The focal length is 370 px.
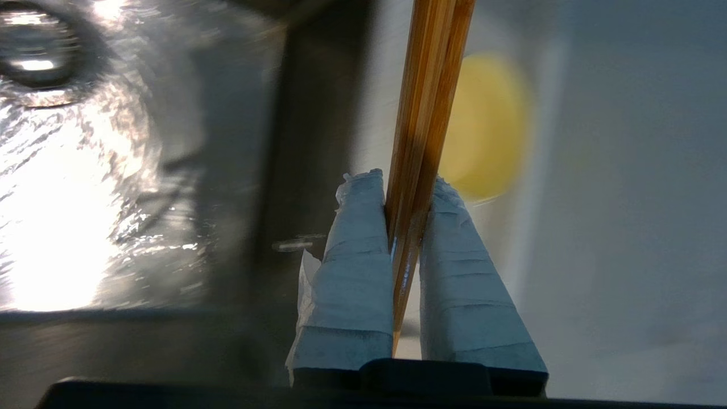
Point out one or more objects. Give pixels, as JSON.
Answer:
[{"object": "brown wooden chopsticks", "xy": [429, 96]}, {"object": "bowl", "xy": [486, 128]}]

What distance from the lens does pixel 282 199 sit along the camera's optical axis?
0.448m

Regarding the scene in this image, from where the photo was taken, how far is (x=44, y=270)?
14.99 inches

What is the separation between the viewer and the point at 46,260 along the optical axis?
38.2 cm

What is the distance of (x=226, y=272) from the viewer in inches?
18.23

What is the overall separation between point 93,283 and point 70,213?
8.0 cm

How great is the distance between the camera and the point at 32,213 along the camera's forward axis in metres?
0.377

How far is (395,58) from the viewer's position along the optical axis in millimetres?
315

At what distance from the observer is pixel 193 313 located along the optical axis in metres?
0.433

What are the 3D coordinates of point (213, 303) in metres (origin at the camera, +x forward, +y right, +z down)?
(0.447, -0.184, 0.121)

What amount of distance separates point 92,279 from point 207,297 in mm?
121

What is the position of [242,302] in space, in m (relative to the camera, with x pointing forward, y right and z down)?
(0.464, -0.153, 0.124)

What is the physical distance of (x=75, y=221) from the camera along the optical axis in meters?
0.396
